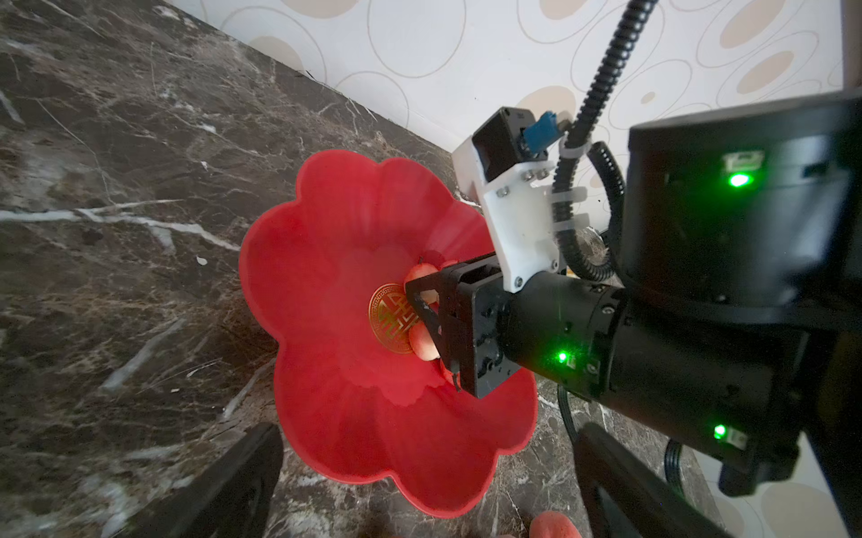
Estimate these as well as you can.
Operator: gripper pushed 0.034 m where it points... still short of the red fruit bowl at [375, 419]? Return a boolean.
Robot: true
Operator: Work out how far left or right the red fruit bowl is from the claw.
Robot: left: 0.034 m
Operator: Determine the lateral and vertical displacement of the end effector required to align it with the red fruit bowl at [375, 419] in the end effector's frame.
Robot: left: 0.034 m and down: 0.088 m
